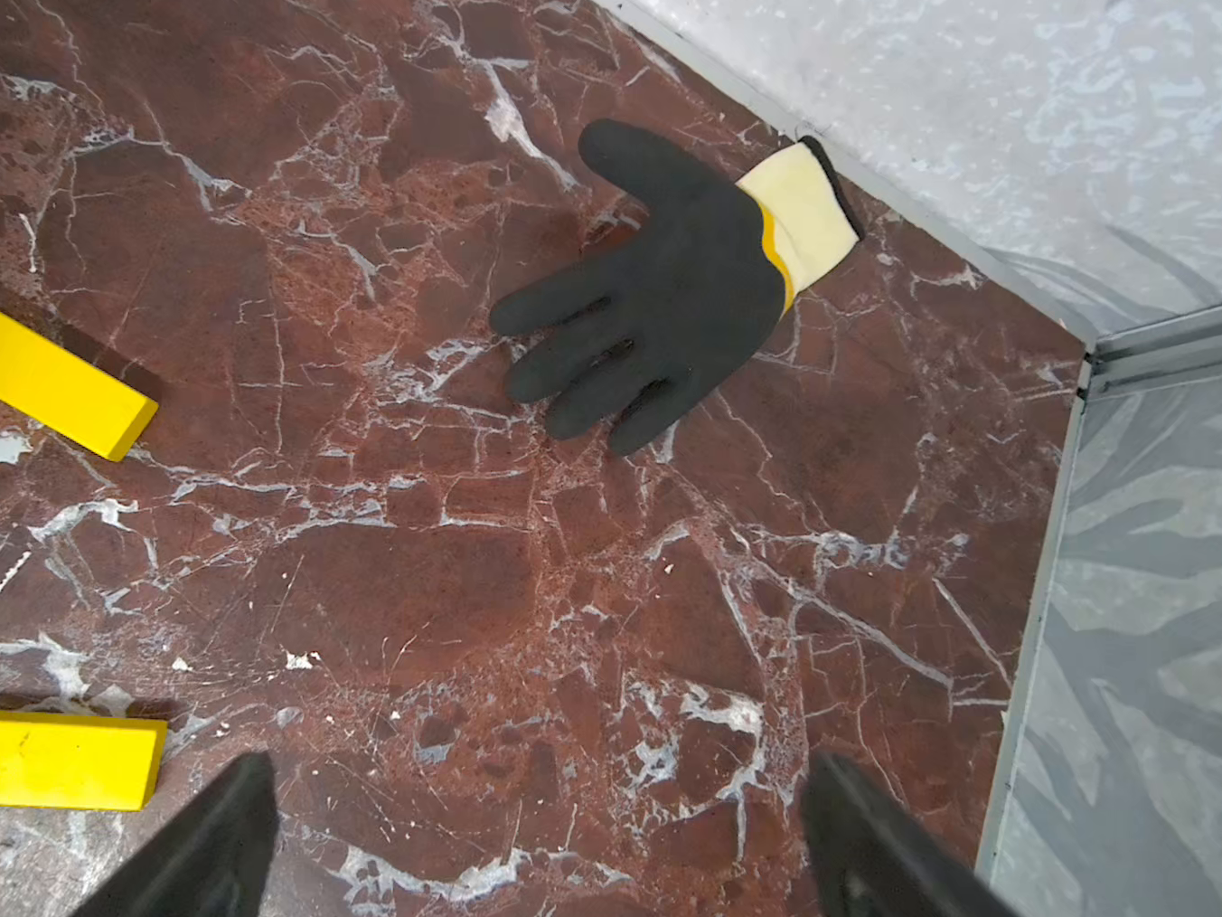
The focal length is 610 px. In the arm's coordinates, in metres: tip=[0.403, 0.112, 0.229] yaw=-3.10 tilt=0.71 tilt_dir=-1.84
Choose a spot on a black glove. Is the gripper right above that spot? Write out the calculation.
Black glove: at (664, 288)
Spot straight below the gripper: (428, 629)
Error right in the image ≈ 0.119 m
Error up in the image ≈ 0.170 m
Image right, in the arm's axes = (cos(yaw), sin(yaw)) = (cos(-3.10), sin(-3.10)) = (-0.999, -0.042)
Image up, in the arm's axes = (-sin(yaw), cos(yaw)) = (0.042, -0.999)
Move = error right × image right + error up × image up = 0.119 × (-0.999, -0.042) + 0.170 × (0.042, -0.999) = (-0.112, -0.175) m
Goal = tip + move = (0.403, 0.112) + (-0.112, -0.175) = (0.291, -0.063) m
Length of the move = √((-0.112)² + (-0.175)²) = 0.208 m
Lined up (within 0.02 m)? 0.208 ≥ 0.02, so no
